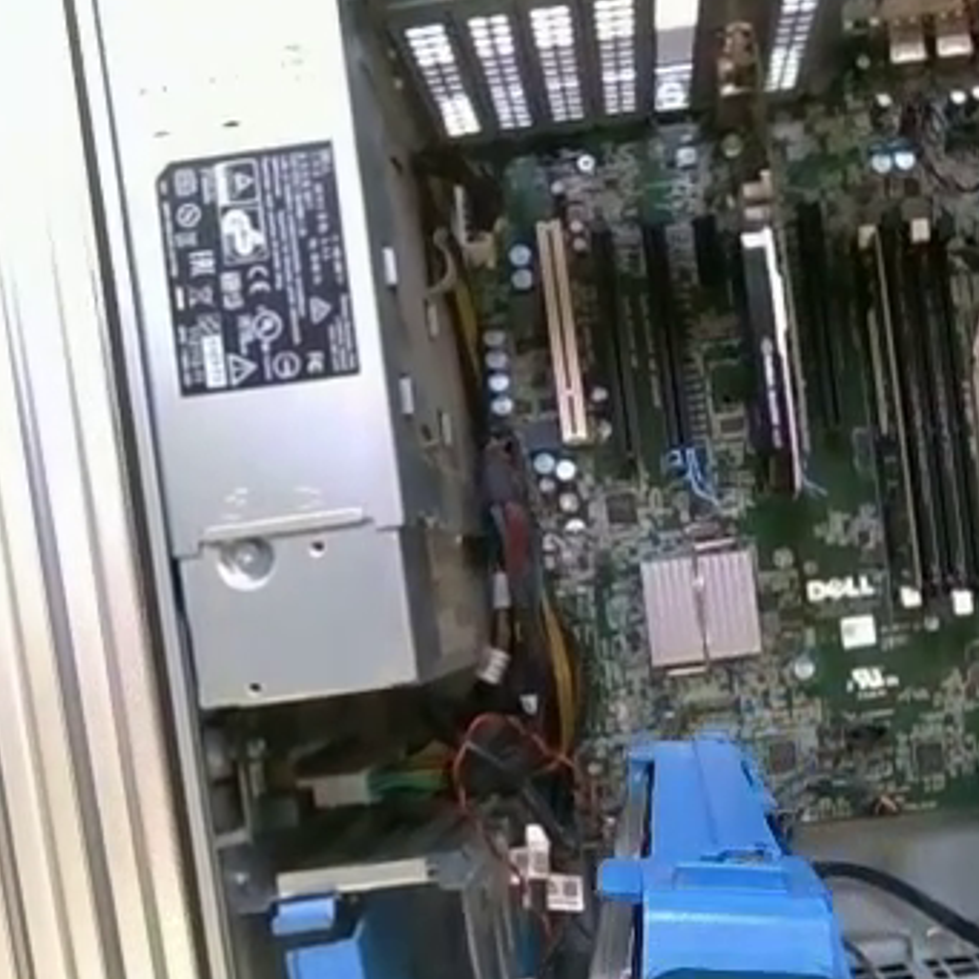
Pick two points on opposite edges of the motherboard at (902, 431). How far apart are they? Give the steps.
Actual size ≈ 30.0 cm
Edge pixels: (860, 51), (944, 804)
Apparent size = √((944 − 860)² + (804 − 51)²) = 758 px
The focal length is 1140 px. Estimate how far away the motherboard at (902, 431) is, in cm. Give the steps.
Distance from the camera = focal length × actual size ÷ apparent size = 1140 × 30.0 ÷ 758 = 45.1 cm
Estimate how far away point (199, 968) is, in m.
0.322
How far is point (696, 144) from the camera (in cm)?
45.7
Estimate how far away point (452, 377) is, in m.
0.435
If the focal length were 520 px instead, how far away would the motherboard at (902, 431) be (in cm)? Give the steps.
Distance from the camera = focal length × actual size ÷ apparent size = 520 × 30.0 ÷ 758 = 20.6 cm
